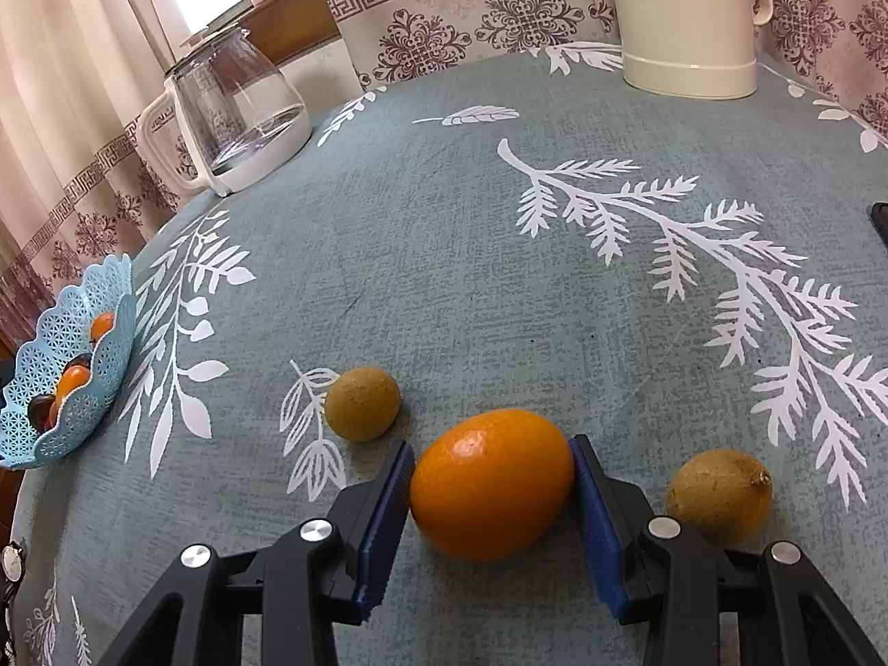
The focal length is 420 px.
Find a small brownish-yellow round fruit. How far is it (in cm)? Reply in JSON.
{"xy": [365, 398], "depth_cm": 13.7}
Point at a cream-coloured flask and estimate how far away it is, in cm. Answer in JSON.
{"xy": [666, 17], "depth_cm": 23.0}
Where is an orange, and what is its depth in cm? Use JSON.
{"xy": [491, 484], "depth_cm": 9.5}
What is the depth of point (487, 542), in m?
0.10
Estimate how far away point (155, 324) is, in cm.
26.8
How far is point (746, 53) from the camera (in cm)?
23.7
